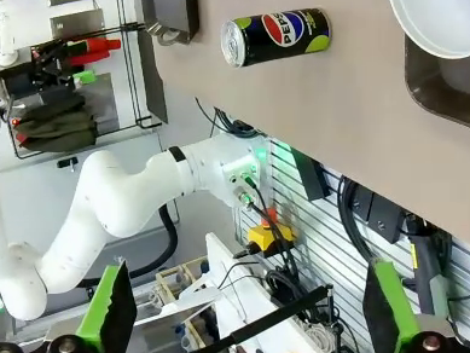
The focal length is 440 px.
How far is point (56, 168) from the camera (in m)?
3.90
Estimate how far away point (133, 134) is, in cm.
424.4
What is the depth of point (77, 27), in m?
3.49
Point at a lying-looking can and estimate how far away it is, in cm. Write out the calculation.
Pixel: (289, 34)
Edge pixels: (221, 46), (329, 24)
Size in the image = √((329 − 221)² + (46 − 24)²) = 110 px
Actual size ≈ 12.4 cm
Distance from the camera = focal length × actual size ÷ size in the image = 440 × 12.4 ÷ 110 = 49.6 cm
